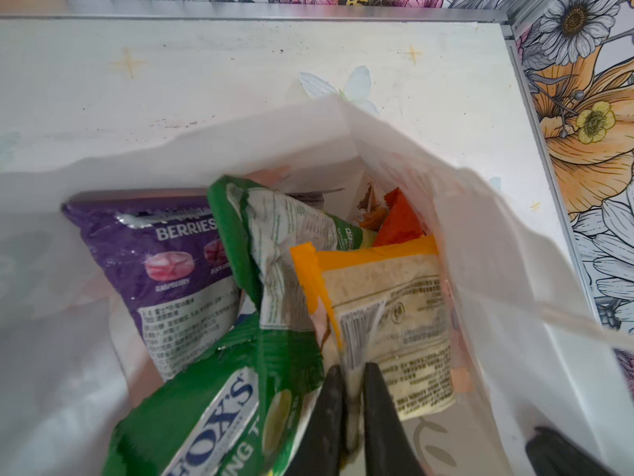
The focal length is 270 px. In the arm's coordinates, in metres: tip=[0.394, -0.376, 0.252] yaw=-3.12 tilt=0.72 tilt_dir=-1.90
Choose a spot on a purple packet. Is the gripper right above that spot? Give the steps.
Purple packet: pixel (151, 240)
Spot straight below the gripper: (352, 383)
Error right in the image ~ -0.075 m
Error up in the image ~ 0.049 m
Image right, in the arm's axes = (cos(yaw), sin(yaw)) = (cos(-3.12), sin(-3.12)) = (-1.000, -0.022)
Image up, in the arm's axes = (-sin(yaw), cos(yaw)) = (0.022, -1.000)
Move = error right * image right + error up * image up = -0.075 * (-1.000, -0.022) + 0.049 * (0.022, -1.000) = (0.076, -0.047) m
Target = tip + move = (0.394, -0.376) + (0.076, -0.047) = (0.470, -0.423) m
Length of the move = sqrt(0.076**2 + (-0.047)**2) = 0.089 m
Lined up (within 0.02 m)? 0.089 >= 0.02, so no
